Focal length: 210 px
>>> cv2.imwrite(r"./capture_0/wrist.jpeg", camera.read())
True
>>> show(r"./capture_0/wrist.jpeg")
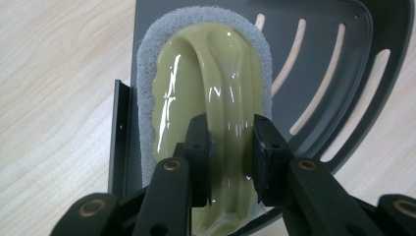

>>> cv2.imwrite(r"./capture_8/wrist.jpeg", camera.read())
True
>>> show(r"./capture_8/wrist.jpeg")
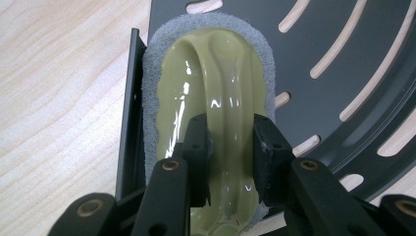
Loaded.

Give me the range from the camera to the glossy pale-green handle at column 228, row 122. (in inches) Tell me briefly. Somewhere near 3.5 inches.
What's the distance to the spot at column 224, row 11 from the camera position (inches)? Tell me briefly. The depth is 5.7 inches.
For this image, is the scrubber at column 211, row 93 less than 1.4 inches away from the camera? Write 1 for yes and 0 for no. 0
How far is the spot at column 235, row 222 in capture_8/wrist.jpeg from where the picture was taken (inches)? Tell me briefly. 3.7 inches from the camera.
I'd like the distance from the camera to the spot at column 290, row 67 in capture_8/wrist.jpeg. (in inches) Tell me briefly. Roughly 6.1 inches.
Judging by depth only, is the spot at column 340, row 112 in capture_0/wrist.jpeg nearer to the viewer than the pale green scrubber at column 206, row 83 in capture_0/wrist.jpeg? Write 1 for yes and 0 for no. 0
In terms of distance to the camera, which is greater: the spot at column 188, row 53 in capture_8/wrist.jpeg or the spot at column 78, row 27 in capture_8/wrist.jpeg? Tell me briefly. The spot at column 78, row 27 in capture_8/wrist.jpeg sits farther back.
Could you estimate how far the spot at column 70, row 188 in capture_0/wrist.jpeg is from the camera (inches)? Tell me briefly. Its depth is about 6.9 inches.
